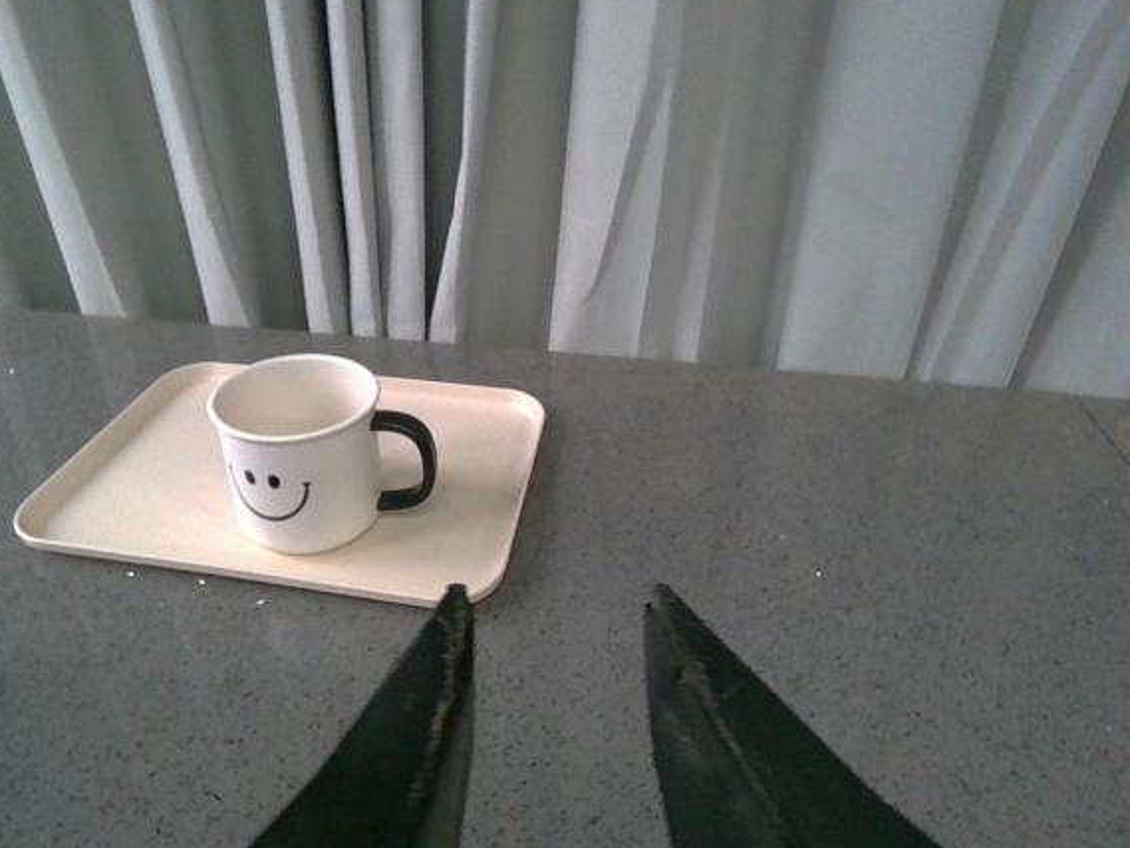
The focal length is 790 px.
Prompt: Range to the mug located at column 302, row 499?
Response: 44cm

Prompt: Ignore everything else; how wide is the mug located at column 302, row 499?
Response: 11cm

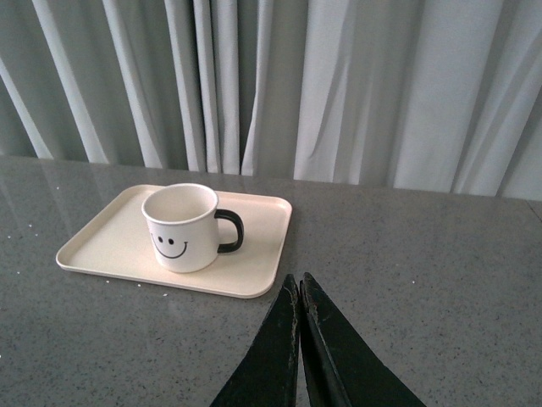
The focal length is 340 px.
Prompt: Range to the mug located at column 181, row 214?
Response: 47cm

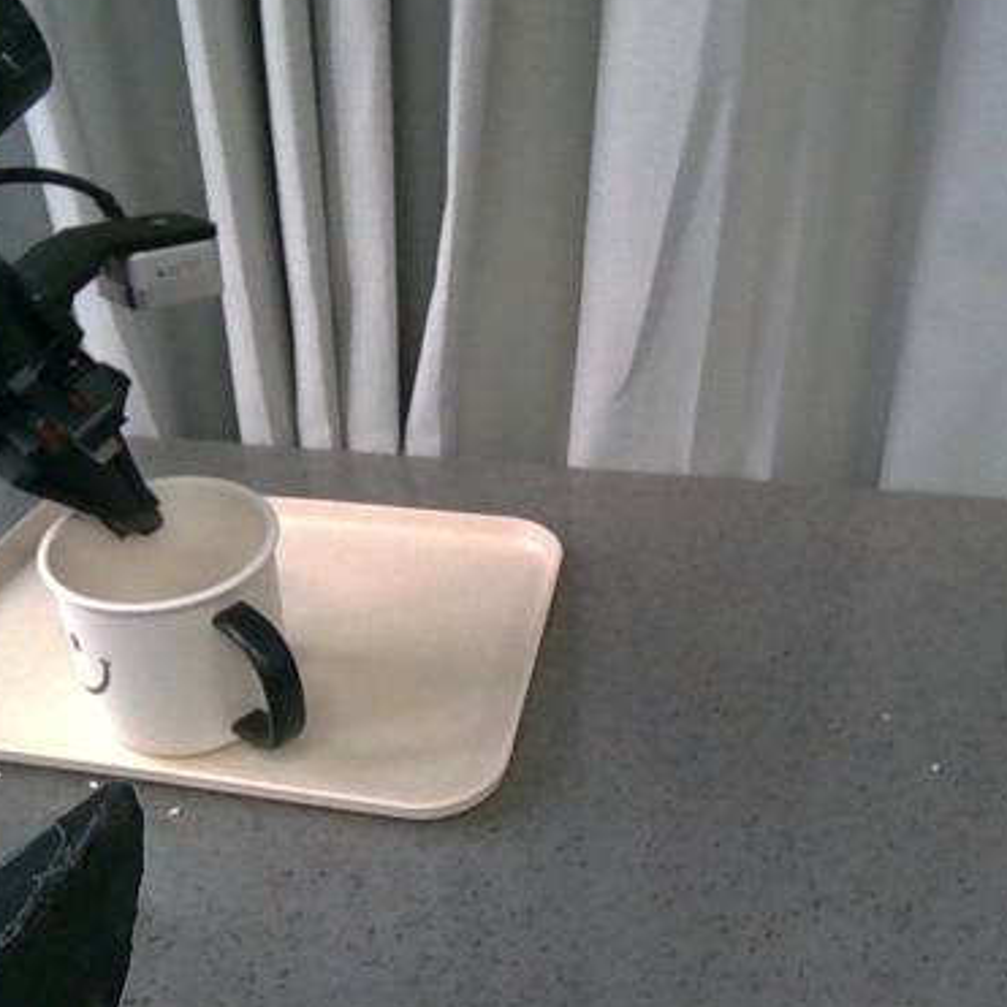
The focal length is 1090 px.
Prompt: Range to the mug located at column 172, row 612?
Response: 42cm

